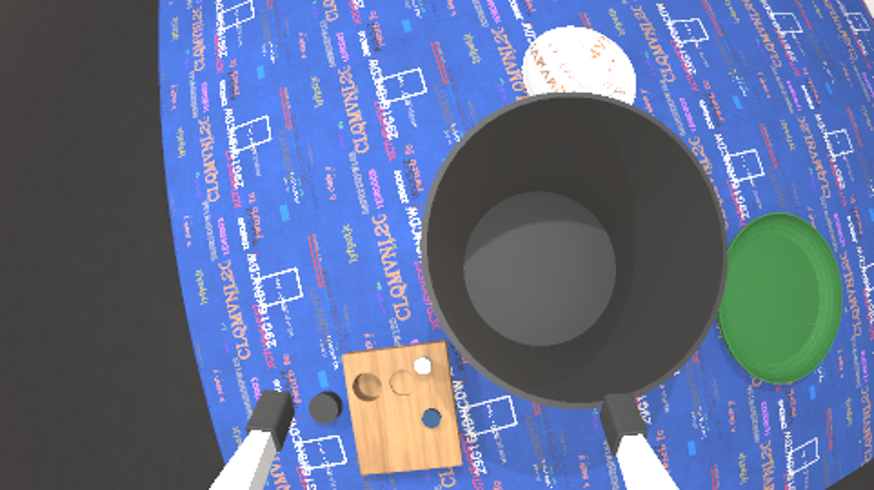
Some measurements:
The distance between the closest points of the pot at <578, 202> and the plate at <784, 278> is 4 inches.
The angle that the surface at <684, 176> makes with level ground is 86°.
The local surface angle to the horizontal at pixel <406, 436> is 0°.
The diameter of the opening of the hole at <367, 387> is 1 inch.
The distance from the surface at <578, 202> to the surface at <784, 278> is 11 inches.
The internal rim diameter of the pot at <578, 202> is 8 inches.
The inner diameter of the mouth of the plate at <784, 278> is 8 inches.
